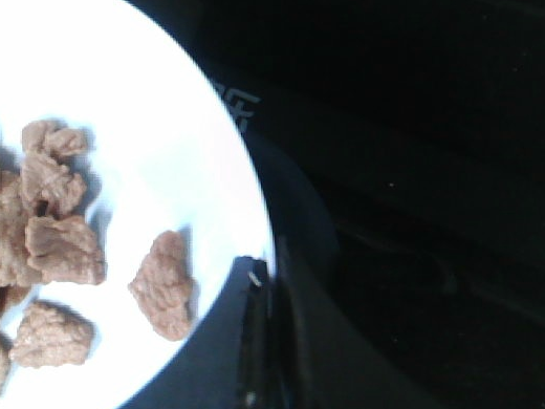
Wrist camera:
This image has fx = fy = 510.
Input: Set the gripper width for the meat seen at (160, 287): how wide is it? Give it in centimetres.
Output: It's about 1.6 cm across.
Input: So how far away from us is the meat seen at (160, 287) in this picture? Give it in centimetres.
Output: It's about 13.5 cm away.
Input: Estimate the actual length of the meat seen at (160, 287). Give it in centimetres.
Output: close to 2.5 cm
